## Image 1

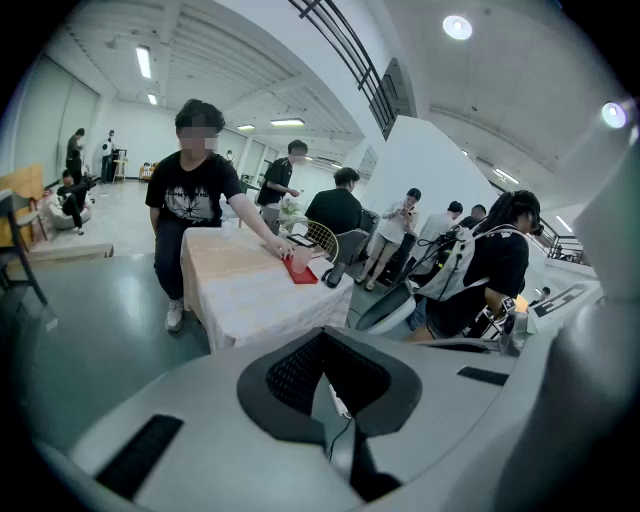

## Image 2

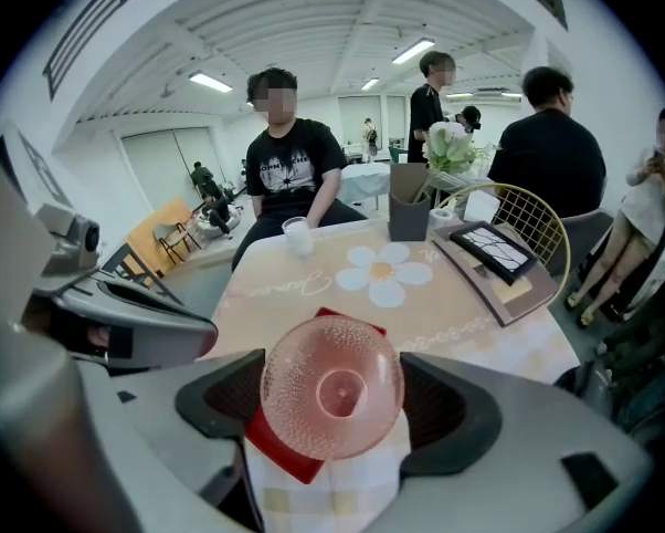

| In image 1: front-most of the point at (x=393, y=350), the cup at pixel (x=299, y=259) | point at (x=393, y=350) |
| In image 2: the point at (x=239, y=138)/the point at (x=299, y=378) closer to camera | point at (x=299, y=378) |
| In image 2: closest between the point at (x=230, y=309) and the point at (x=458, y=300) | point at (x=458, y=300) |
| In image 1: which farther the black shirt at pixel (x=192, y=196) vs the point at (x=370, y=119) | point at (x=370, y=119) |
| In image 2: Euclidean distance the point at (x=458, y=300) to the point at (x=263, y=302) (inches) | 13.3 |
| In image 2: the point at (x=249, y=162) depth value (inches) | 27.7 |
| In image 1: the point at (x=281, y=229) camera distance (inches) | 37.4 |
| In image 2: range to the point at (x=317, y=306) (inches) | 10.6 |
